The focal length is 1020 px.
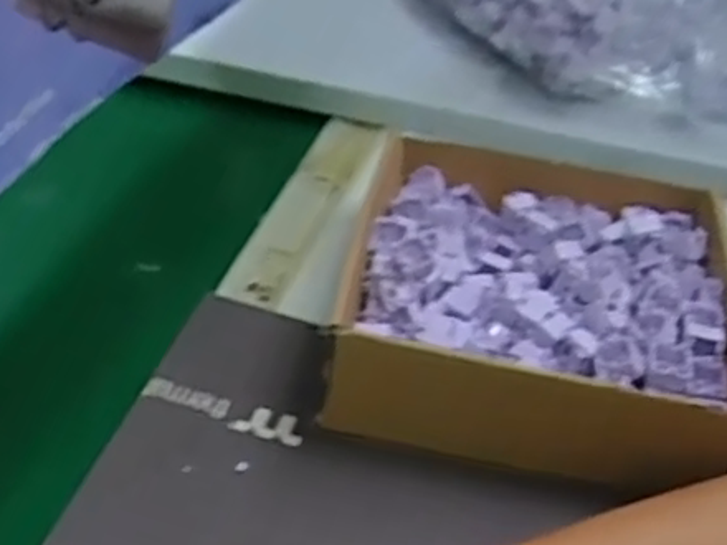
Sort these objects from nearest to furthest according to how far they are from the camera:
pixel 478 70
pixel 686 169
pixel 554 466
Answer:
1. pixel 554 466
2. pixel 686 169
3. pixel 478 70

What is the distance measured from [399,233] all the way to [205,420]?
0.507ft

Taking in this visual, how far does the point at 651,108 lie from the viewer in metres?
0.765

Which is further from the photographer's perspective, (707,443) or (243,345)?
(243,345)

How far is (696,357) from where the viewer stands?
0.522 meters

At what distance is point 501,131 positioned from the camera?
2.513ft

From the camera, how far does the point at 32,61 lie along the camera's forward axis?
289 millimetres

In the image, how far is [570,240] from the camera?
2.032 feet

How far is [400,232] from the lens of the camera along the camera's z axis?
58.8cm

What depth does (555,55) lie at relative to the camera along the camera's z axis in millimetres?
765

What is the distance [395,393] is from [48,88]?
9.90 inches

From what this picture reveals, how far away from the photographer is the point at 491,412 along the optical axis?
0.495m

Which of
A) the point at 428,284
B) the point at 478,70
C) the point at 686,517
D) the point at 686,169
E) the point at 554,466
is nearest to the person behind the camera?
the point at 686,517

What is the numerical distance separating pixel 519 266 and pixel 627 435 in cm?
15.9

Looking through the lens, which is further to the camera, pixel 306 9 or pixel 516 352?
pixel 306 9

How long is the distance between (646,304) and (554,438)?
0.327ft

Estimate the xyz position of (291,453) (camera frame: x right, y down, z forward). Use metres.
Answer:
(-0.036, 0.091, 0.513)

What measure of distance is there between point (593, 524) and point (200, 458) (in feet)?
0.630

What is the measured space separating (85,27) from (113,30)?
1.6cm

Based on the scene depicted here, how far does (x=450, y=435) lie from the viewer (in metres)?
0.511

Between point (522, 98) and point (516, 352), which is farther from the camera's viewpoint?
point (522, 98)

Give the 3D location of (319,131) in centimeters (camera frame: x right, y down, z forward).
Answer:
(-3.4, -11.1, 80.5)

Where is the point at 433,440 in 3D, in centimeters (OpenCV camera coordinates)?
(3.5, 8.4, 51.4)
